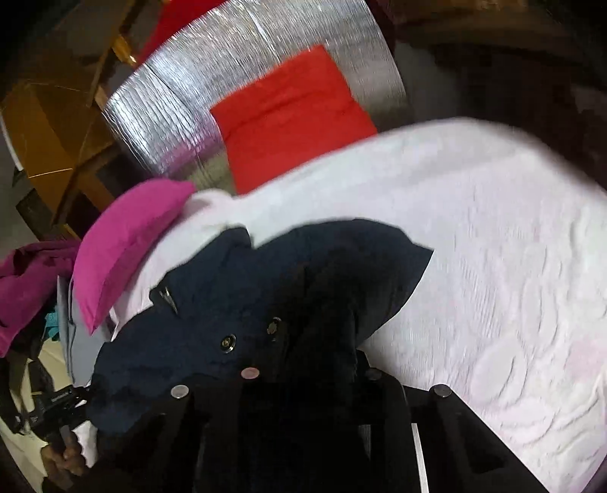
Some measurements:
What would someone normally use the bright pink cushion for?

It is normally used to rest against or support the head or back.

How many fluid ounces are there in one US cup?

8 fluid ounces

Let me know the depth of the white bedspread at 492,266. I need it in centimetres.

Approx. 15.5 cm

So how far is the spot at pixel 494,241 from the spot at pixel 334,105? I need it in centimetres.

Approx. 50.2 cm

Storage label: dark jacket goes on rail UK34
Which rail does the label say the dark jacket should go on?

Rail UK34

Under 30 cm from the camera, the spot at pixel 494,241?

Yes

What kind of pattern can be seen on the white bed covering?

It has a raised pattern of leaf-like or petal-like shapes.

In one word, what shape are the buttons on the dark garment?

Round

